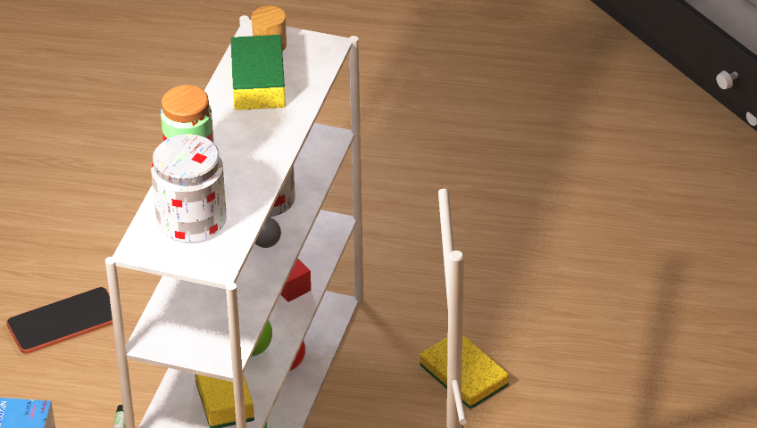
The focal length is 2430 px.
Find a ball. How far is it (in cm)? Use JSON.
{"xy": [269, 234], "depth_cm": 310.3}
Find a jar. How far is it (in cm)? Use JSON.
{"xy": [188, 188], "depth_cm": 284.4}
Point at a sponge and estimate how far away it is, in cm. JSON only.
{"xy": [474, 371], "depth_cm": 338.3}
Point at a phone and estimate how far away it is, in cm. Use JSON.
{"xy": [61, 320], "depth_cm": 348.6}
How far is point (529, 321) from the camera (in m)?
3.487
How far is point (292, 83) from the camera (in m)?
3.121
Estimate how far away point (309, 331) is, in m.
3.467
